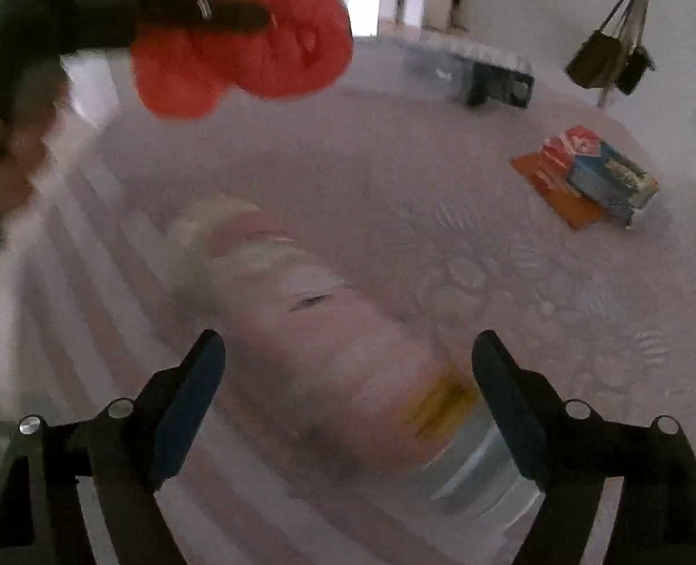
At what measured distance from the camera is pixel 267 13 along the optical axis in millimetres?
143

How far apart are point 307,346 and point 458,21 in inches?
141.50

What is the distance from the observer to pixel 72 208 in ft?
0.656

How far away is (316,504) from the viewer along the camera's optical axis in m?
0.120

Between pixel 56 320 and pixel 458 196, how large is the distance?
0.264m

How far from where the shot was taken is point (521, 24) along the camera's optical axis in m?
1.168

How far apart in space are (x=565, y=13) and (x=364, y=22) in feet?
4.750

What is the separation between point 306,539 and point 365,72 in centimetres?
34.4

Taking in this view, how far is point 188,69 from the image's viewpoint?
161mm

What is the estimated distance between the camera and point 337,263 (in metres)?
0.186

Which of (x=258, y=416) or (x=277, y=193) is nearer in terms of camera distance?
(x=258, y=416)

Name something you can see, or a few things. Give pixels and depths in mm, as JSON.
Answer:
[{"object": "blurred plastic bottle", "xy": [306, 332], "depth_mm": 161}]

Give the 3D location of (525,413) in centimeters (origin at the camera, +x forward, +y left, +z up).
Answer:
(7.5, -4.3, -3.3)

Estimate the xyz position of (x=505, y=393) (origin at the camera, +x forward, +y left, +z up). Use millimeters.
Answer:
(87, -42, -31)

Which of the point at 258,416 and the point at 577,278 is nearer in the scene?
the point at 258,416

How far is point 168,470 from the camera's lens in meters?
0.066

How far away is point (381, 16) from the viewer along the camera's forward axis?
2.571 metres

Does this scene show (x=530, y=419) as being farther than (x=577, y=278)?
No
